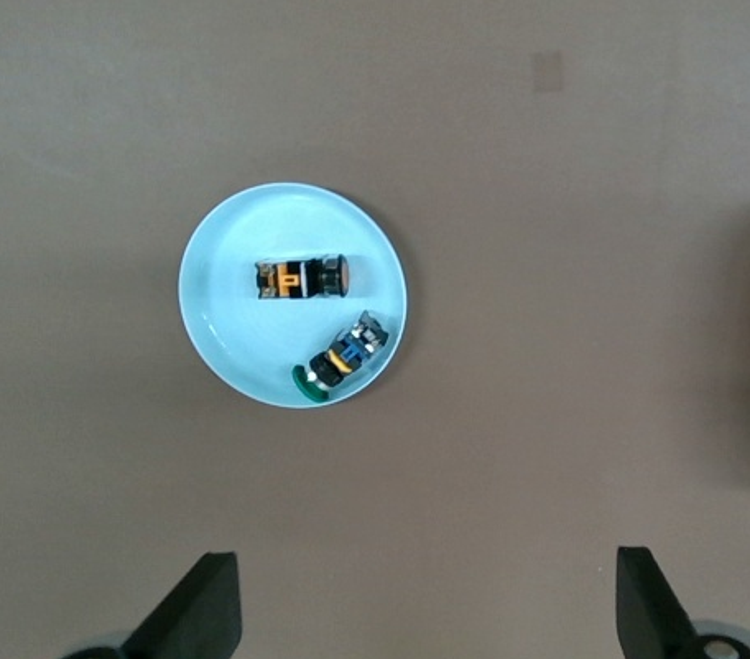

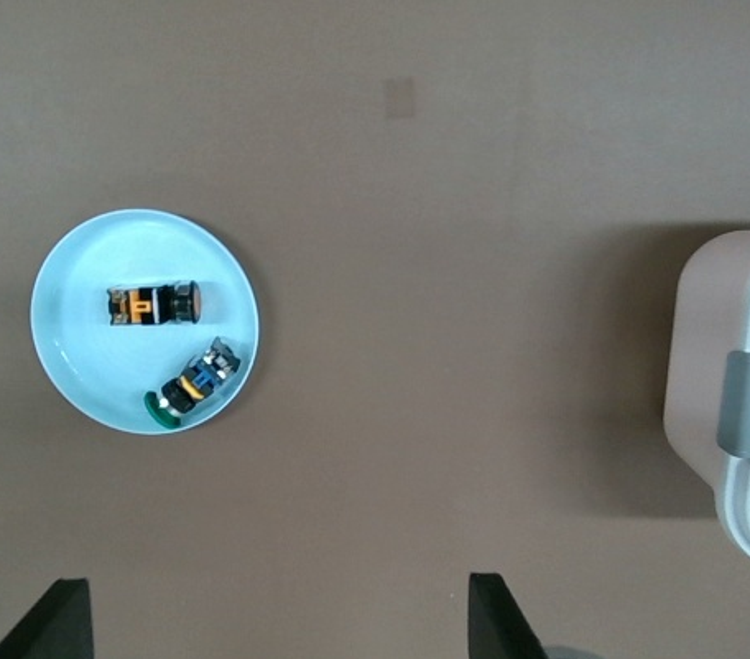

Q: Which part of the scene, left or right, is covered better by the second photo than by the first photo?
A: Right
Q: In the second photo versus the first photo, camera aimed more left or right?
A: Right
